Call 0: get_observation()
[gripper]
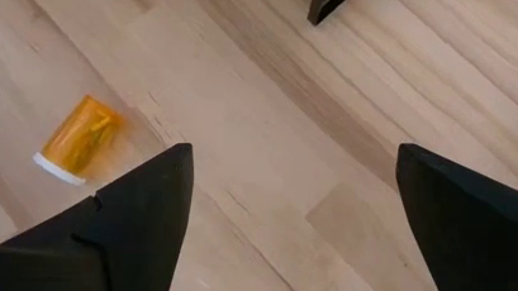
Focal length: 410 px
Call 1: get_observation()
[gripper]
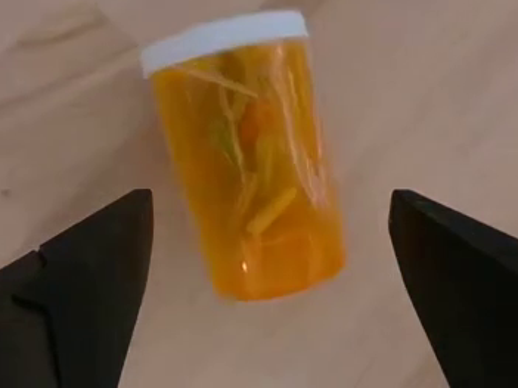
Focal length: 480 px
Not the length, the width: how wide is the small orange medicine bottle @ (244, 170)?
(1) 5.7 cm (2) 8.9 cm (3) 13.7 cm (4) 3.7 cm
4
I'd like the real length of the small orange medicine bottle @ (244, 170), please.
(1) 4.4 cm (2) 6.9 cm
2
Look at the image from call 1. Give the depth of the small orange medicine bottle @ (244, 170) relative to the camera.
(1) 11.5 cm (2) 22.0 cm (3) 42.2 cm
1
